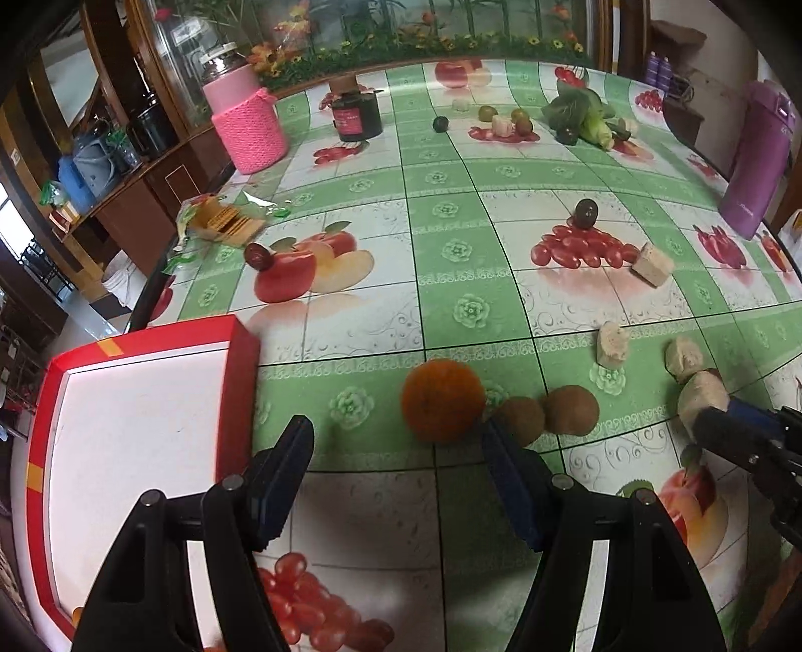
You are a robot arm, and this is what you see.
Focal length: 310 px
Q: 1 centimetre of clearance, enough for the orange at (441, 394)? Write 1 for yes and 0 for no.
A: 0
